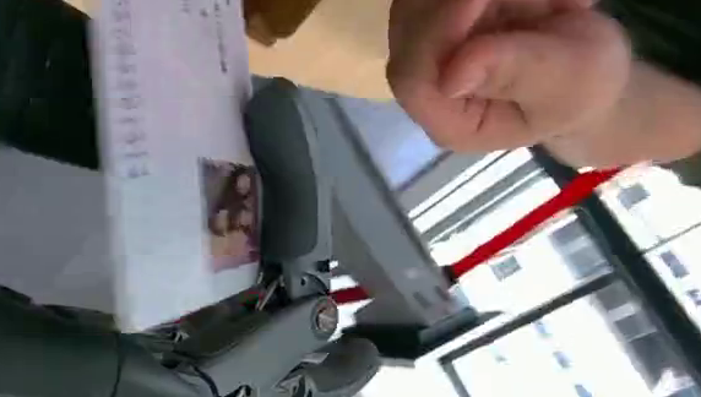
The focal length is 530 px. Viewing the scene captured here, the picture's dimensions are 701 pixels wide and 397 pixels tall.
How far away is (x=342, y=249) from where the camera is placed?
1.318 metres

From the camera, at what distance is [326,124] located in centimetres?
153.9

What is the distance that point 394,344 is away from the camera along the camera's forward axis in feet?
3.870

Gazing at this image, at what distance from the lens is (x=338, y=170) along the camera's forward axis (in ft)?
4.642

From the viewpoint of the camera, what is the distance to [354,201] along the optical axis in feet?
4.520

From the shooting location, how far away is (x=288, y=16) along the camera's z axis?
23.6 centimetres
